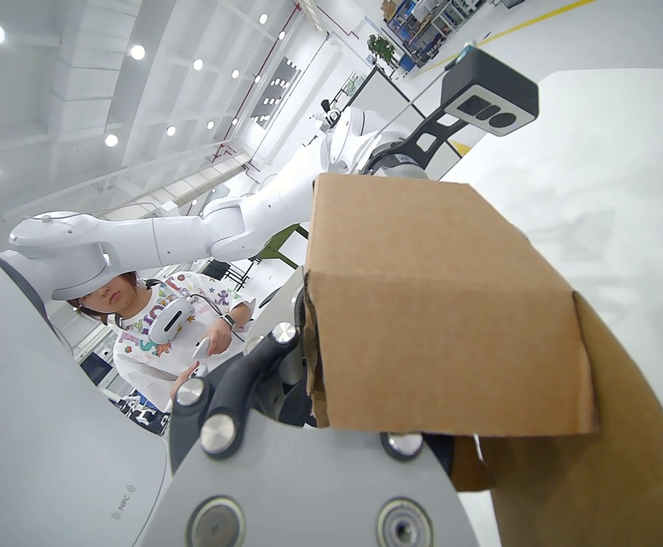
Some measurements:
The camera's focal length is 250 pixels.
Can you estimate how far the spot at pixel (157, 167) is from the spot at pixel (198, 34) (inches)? Approximately 104.0 inches.
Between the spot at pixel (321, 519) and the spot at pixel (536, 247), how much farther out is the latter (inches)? 8.1 inches, approximately.
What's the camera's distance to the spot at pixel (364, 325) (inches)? I'd estimate 2.5 inches.
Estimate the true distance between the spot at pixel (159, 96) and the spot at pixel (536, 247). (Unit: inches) About 230.2 inches, straight-line.
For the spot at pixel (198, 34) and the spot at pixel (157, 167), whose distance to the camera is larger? The spot at pixel (157, 167) sits farther back.
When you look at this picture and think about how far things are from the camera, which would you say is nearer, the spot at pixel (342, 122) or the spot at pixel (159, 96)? The spot at pixel (342, 122) is closer.
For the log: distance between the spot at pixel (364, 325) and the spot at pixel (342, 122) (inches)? Close to 12.7 inches.
